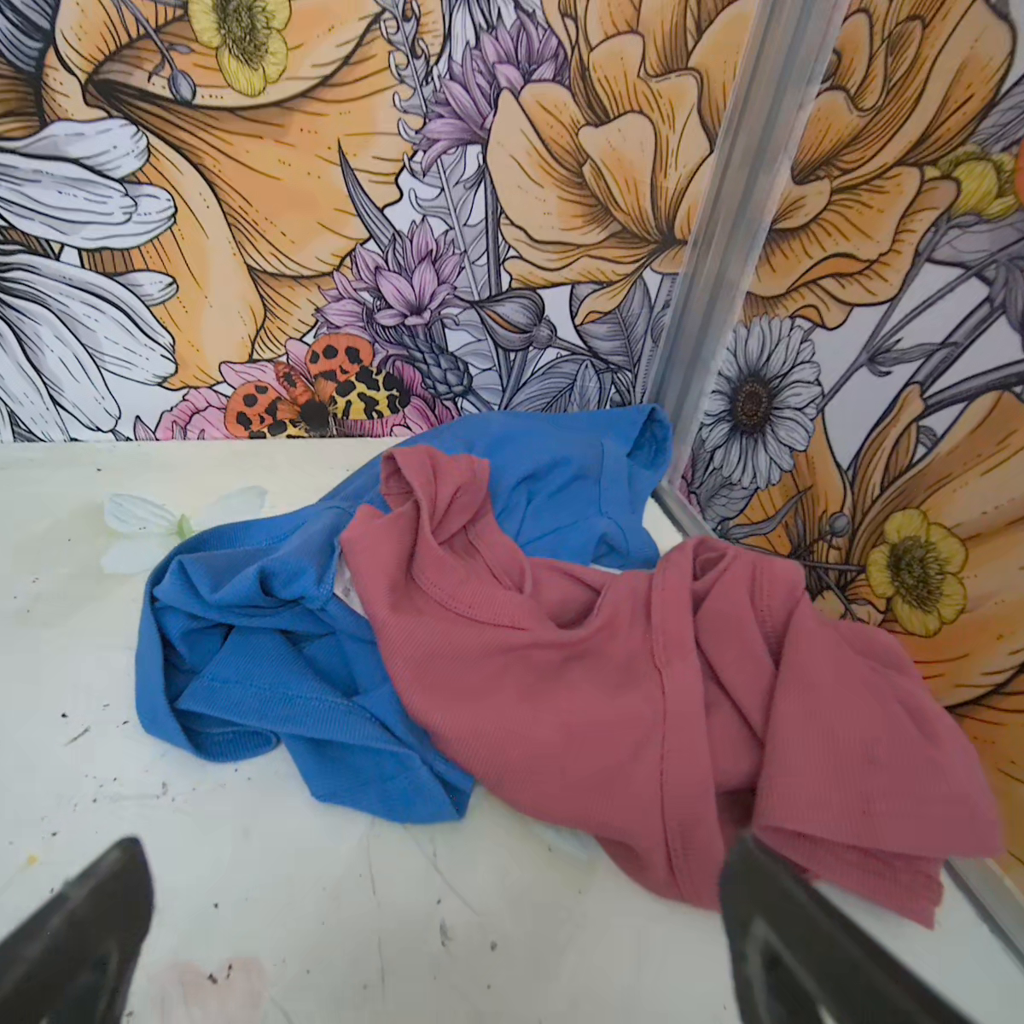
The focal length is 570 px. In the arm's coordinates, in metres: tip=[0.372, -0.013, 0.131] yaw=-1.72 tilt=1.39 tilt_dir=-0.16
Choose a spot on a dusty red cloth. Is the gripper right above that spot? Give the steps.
Dusty red cloth: at (649, 693)
Spot straight below the gripper: below the image
Error right in the image ≈ 0.093 m
Error up in the image ≈ 0.105 m
Image right, in the arm's axes = (cos(yaw), sin(yaw)) = (cos(-1.72), sin(-1.72)) = (-0.149, -0.989)
Image up, in the arm's axes = (-sin(yaw), cos(yaw)) = (0.989, -0.149)
Move = error right · image right + error up · image up = 0.093 · (-0.149, -0.989) + 0.105 · (0.989, -0.149) = (0.090, -0.108) m
New position = tip + move = (0.372, -0.013) + (0.090, -0.108) = (0.462, -0.121) m
Distance to move = √(0.090² + (-0.108)²) = 0.141 m
Lined up (within 0.02 m)? 0.141 ≥ 0.02, so no
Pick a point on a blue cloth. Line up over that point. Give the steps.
Blue cloth: at (251, 654)
Spot straight below the gripper: below the image
Error right in the image ≈ -0.075 m
Error up in the image ≈ 0.132 m
Image right, in the arm's axes = (cos(yaw), sin(yaw)) = (cos(-1.72), sin(-1.72)) = (-0.149, -0.989)
Image up, in the arm's axes = (-sin(yaw), cos(yaw)) = (0.989, -0.149)
Move = error right · image right + error up · image up = -0.075 · (-0.149, -0.989) + 0.132 · (0.989, -0.149) = (0.142, 0.055) m
New position = tip + move = (0.372, -0.013) + (0.142, 0.055) = (0.514, 0.042) m
Distance to move = √(0.142² + 0.055²) = 0.152 m
Lined up before moving (within 0.02 m)? 0.152 ≥ 0.02, so no
